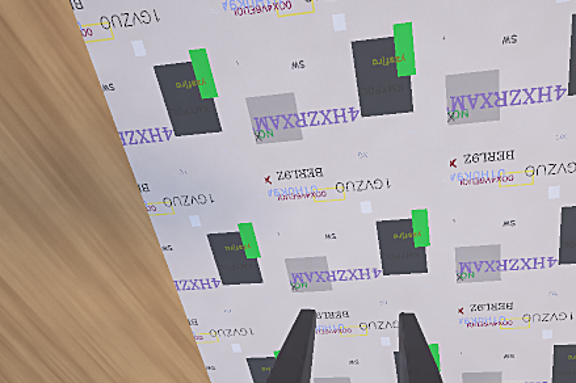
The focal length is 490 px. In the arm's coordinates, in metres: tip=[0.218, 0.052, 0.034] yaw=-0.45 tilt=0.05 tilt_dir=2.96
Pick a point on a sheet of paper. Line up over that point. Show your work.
Sheet of paper: pixel (392, 143)
Spot straight below the gripper: (366, 230)
Gap right in the picture ≈ 0.009 m
Gap up in the picture ≈ 0.040 m
Picture right, in the arm's axes = (cos(yaw), sin(yaw)) = (cos(-0.45), sin(-0.45)) = (0.900, -0.435)
Picture up, in the arm's axes = (-sin(yaw), cos(yaw)) = (0.435, 0.900)
Move = gap right × picture right + gap up × picture up = 0.009 × (0.900, -0.435) + 0.040 × (0.435, 0.900) = (0.025, 0.032) m
New position = tip + move = (0.218, 0.052) + (0.025, 0.032) = (0.243, 0.084) m
Distance to move = √(0.025² + 0.032²) = 0.041 m
Lined up before moving (within 0.02 m)? 0.041 ≥ 0.02, so no
